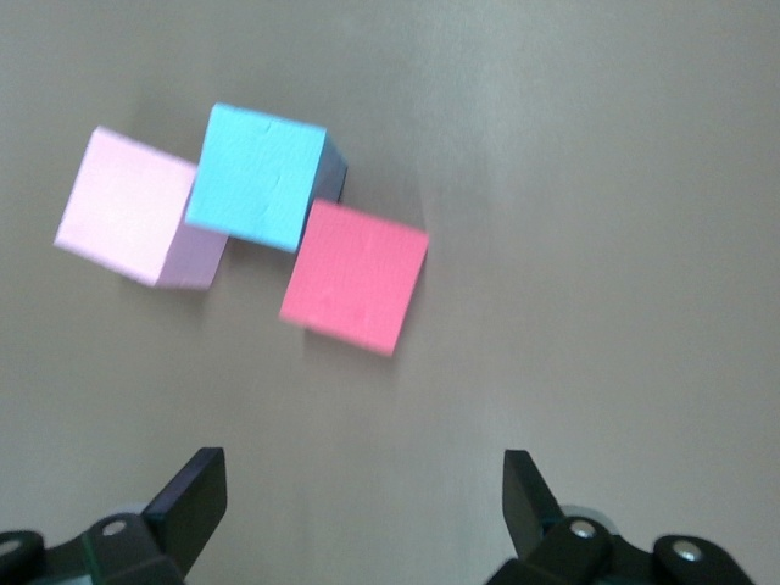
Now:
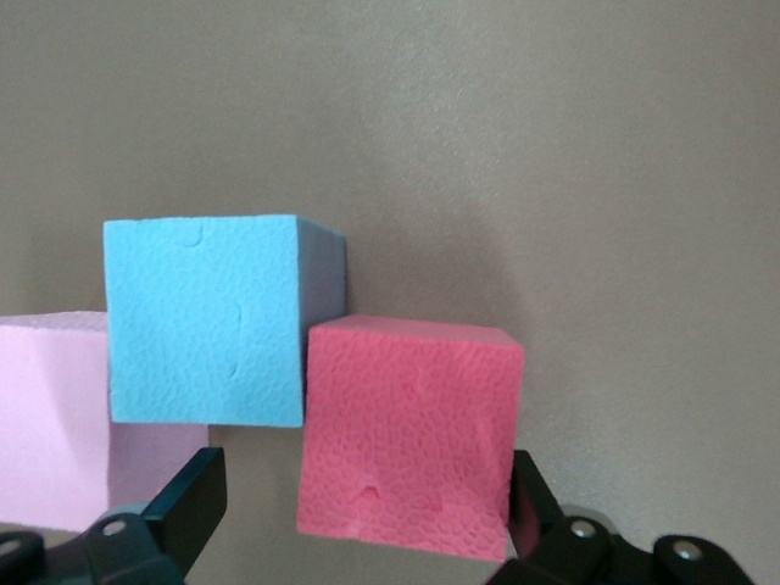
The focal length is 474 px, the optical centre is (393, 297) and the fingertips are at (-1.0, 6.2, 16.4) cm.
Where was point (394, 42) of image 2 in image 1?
[412, 51]
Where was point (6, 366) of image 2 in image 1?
[131, 169]
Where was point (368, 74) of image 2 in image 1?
[390, 66]
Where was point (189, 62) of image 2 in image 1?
[278, 22]
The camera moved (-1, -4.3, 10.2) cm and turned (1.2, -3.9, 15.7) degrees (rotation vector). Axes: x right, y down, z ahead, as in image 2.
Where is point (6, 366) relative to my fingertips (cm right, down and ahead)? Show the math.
Same point in image 1: (131, 169)
Lens distortion: small
Without the rotation = (131, 169) rotated by (-1.2, 3.9, -15.7) degrees = (150, 252)
Disparity in x = 150 - 6 = 144 px
Pixels from centre = 150 - 393 = -243 px
Depth = (focal length * move right - pixels from centre * move ahead) / disparity = (474 * (-1) - (-243) * 10.2) / 144 = (-474 - (-2478.6)) / 144 = 2004.6 / 144 = 13.9 cm
Right of the camera: about -11.5 cm
Down from the camera: about 2.1 cm
From the fingertips = (right, down, depth) - fingertips = (-11.5, 2.1, 13.9) - (-1.0, 6.2, 16.4) = (-10.5, -4.1, -2.5) cm
Would closing now pinch that exact spot? no
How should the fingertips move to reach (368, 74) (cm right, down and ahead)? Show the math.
Same point in image 1: (390, 66)
Lens distortion: small, but the point shifts too little to triangulate reliably
Depth by eye: about 18.5 cm
Right of the camera = (x - centre x) * depth / focal length = (368 - 393) * 18.5 / 474 = -1.0 cm
Down from the camera = (y - centre y) * depth / focal length = (74 - 297) * 18.5 / 474 = -8.7 cm
From the fingertips = (right, down, depth) - fingertips = (-1.0, -8.7, 18.5) - (-1.0, 6.2, 16.4) = (0.0, -14.9, 2.1) cm
Would closing now pinch that exact spot? no
